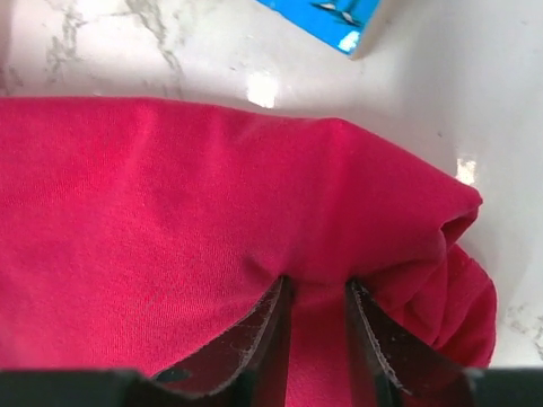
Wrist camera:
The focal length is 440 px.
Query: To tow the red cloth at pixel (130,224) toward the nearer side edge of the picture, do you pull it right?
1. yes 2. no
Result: 2.
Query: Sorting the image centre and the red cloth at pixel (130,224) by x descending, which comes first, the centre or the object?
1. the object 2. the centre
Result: 2.
